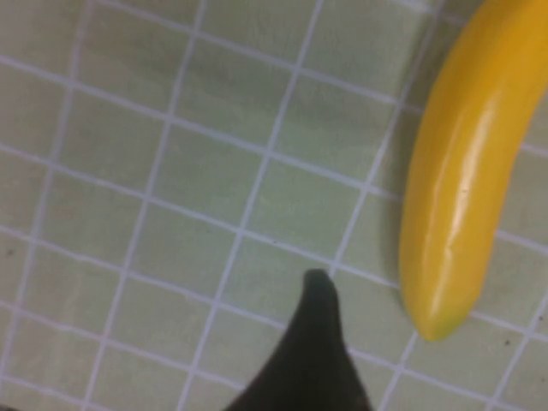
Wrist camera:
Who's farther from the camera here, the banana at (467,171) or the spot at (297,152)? the spot at (297,152)
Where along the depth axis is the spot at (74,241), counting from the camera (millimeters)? ~243 millimeters
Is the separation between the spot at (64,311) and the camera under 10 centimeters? nope
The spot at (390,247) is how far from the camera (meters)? ~0.230 meters
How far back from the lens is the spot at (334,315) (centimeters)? ~9.4 centimeters
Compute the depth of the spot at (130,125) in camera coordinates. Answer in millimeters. ~229 millimeters
